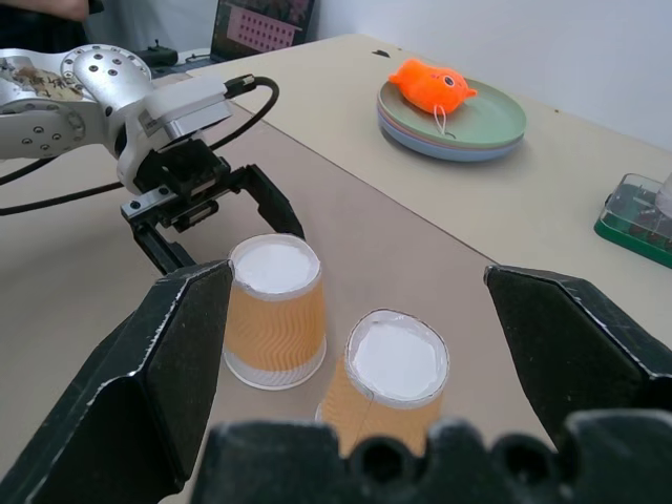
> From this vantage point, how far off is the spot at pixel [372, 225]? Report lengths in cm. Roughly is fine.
about 41cm
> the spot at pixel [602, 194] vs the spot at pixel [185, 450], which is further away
the spot at pixel [602, 194]
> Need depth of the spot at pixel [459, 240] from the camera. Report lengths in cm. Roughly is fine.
about 40cm
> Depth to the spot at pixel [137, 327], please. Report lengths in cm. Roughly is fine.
about 6cm
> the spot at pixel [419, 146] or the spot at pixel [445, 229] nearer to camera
the spot at pixel [445, 229]
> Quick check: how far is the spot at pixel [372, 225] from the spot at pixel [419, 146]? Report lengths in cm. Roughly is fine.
about 14cm
